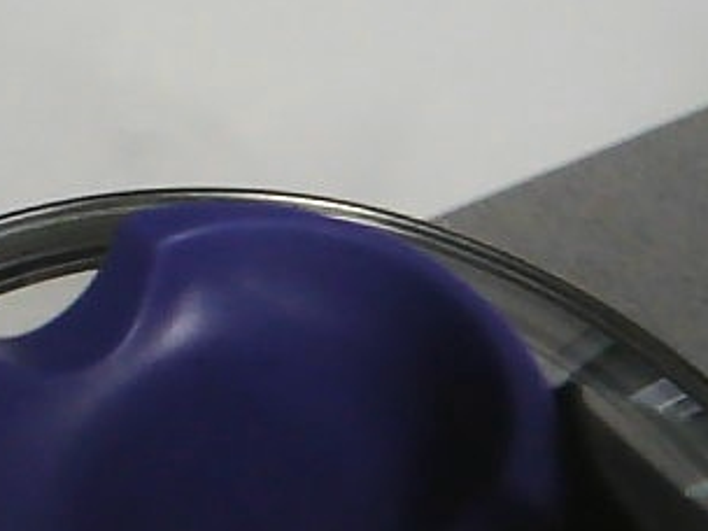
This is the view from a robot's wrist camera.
> From the camera, how far is the surface at (x=303, y=464)? Give it in millimeters. Roughly is fine. Format: JSON
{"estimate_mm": 114}
> The surface at (x=567, y=54) from the surface at (x=327, y=271), distance? Give it in millimeters. Roughly is fine. Format: JSON
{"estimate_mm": 477}
> Is the surface at (x=555, y=129) less than 300 mm out from the lens? Format: JSON
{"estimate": false}
